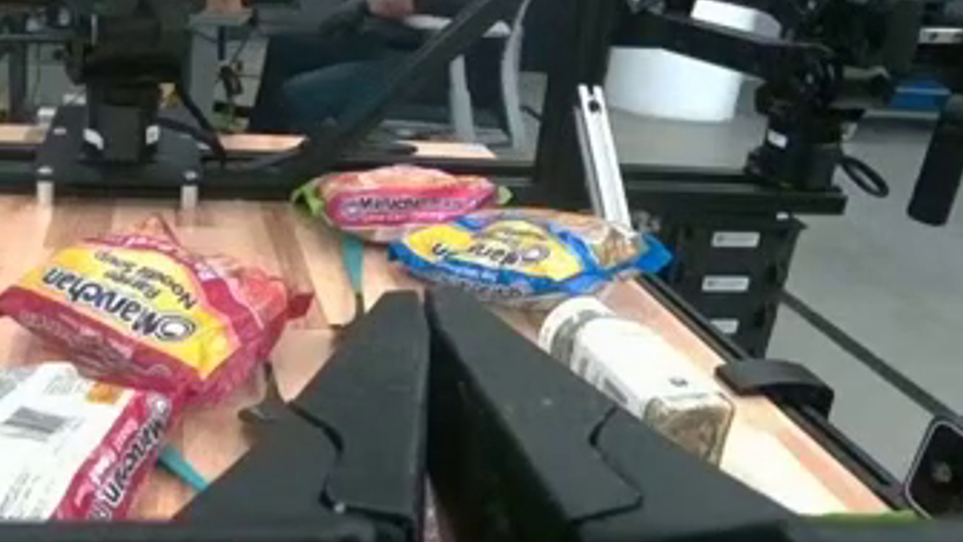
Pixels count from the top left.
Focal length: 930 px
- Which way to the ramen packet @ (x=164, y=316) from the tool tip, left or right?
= left
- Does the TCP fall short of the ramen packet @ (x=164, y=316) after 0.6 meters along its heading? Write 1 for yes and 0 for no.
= 0
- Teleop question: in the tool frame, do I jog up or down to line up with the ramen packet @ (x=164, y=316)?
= down
